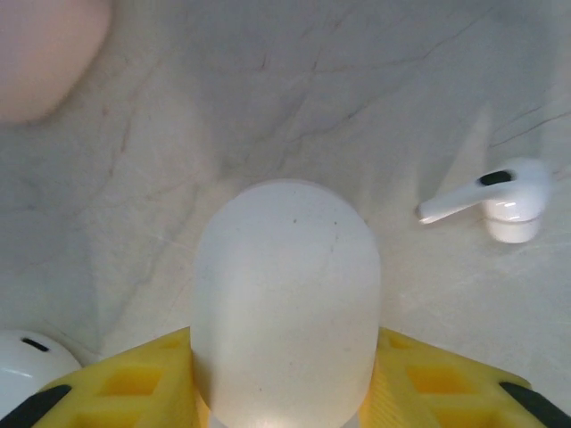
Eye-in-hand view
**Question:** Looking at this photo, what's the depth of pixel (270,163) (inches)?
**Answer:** 4.1 in.

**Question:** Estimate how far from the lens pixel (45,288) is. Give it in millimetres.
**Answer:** 114 mm.

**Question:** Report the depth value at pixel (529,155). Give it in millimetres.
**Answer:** 99 mm.

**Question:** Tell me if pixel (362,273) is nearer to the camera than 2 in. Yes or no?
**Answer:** No.

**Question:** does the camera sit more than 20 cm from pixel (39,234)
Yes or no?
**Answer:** No.

